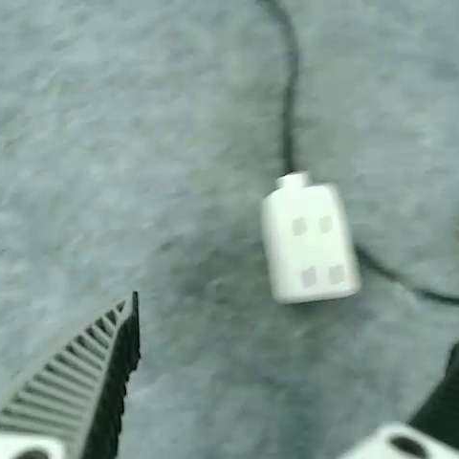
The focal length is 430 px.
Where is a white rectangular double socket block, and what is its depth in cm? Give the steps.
Position in the image: (305, 225)
Edge pixels: (298, 173), (318, 299)
Span in pixels = √((318 − 298)² + (299 − 173)²) = 128 px
Actual span ≈ 5.4 cm
Distance = focal length × actual span / span in pixels = 430 × 5.4 / 128 = 18.1 cm
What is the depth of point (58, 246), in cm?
19.1
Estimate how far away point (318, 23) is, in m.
0.226
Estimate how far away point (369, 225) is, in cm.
20.6
